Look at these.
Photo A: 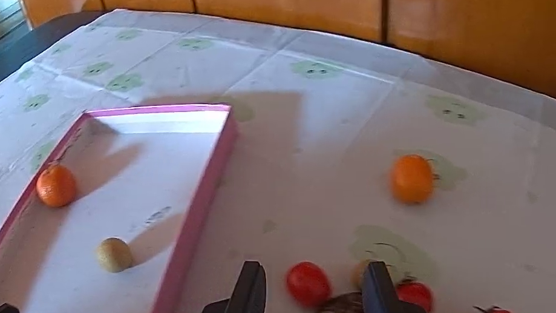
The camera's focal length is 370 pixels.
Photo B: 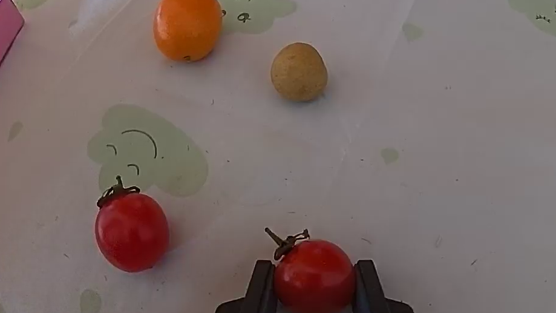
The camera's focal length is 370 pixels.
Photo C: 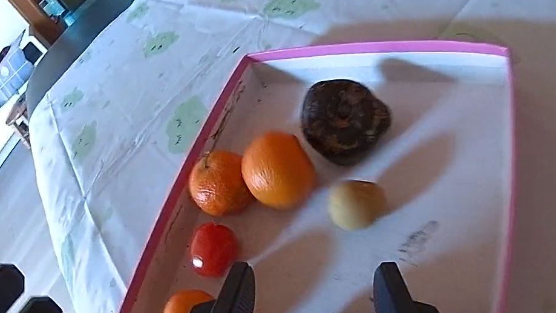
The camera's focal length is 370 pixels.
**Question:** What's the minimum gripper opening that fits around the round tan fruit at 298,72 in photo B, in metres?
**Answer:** About 0.024 m.

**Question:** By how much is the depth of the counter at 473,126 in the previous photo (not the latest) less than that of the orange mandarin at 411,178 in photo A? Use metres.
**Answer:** 0.132 m.

